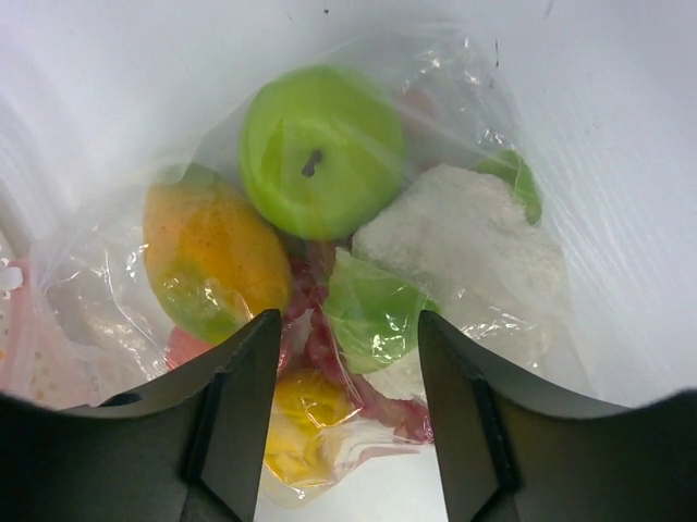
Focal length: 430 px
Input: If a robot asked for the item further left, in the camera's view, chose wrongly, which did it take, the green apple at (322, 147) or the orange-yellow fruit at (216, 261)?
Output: the green apple
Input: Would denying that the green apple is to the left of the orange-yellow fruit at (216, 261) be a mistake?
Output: no
